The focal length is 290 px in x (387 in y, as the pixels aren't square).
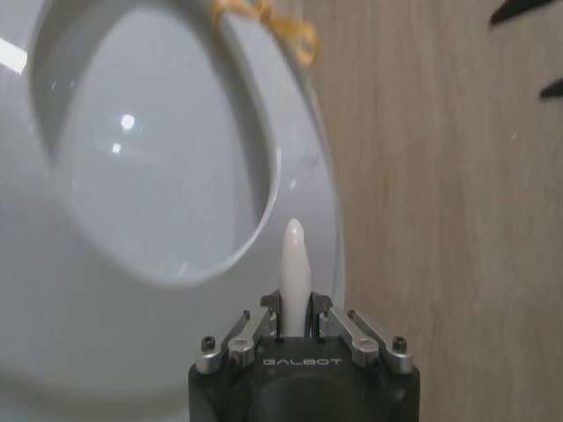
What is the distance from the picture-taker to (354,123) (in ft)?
2.536

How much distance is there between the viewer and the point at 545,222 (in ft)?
1.432

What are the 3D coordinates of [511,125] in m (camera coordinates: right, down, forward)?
(0.401, -0.119, 0.489)

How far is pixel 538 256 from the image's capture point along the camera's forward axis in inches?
17.24

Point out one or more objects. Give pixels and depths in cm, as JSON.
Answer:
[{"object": "toilet brush", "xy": [294, 268], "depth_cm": 18.8}]

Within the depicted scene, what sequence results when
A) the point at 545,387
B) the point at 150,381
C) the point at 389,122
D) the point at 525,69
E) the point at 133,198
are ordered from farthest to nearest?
the point at 389,122, the point at 525,69, the point at 545,387, the point at 133,198, the point at 150,381

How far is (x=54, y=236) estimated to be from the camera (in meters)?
0.177

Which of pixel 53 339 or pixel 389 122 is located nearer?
pixel 53 339

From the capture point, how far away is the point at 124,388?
214 mm

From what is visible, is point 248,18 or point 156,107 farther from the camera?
point 248,18

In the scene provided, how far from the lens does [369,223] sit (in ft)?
2.288

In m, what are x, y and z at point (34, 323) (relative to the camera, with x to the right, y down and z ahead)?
(-0.156, 0.051, 0.179)

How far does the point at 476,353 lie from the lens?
487 mm

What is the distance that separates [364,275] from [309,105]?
0.406 metres

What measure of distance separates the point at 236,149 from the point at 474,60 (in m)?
0.508

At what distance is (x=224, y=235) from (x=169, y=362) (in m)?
0.111

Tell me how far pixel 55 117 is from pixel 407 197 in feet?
1.994

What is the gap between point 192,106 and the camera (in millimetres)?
335
